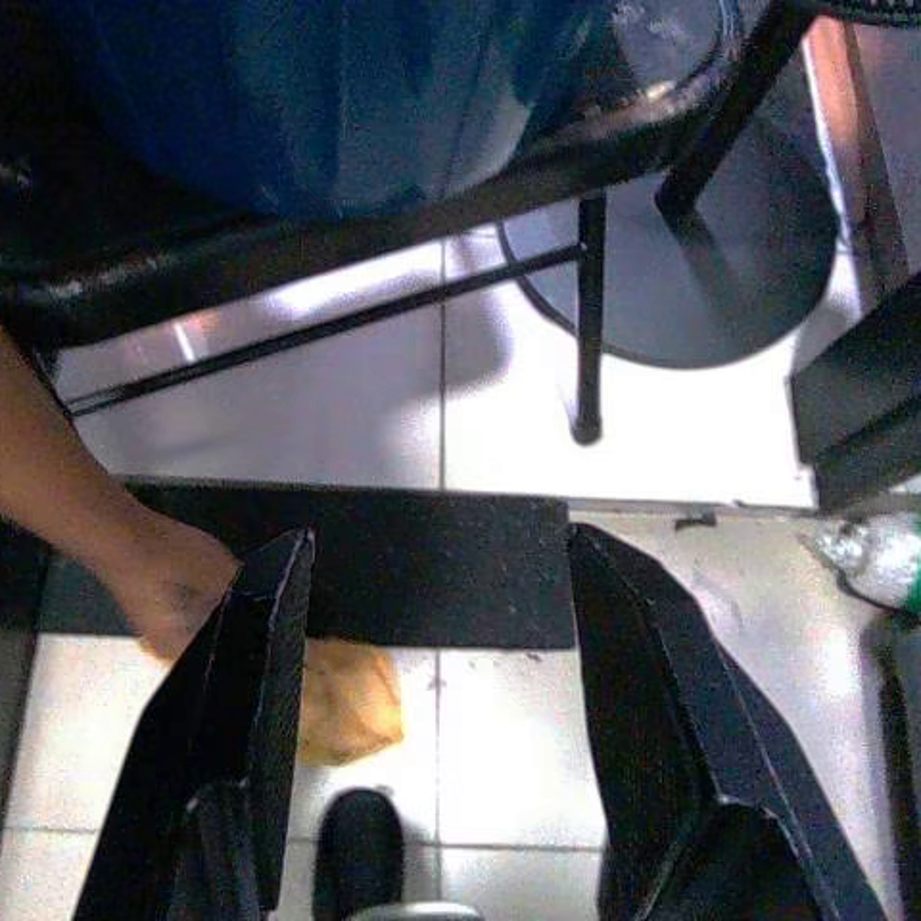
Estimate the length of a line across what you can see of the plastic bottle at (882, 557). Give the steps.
Real size ≈ 7.4 cm
Opposite edges: (882, 517), (882, 603)
Size in the image = 603 - 517 = 86 px
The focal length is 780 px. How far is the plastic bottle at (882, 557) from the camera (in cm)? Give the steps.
Distance = focal length · real size / size in the image = 780 · 7.4 / 86 = 67.1 cm
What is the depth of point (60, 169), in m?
0.336
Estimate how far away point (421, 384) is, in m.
0.715
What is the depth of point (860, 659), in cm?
67.2
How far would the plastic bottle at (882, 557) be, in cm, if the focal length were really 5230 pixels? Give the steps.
Distance = focal length · real size / size in the image = 5230 · 7.4 / 86 = 450.0 cm
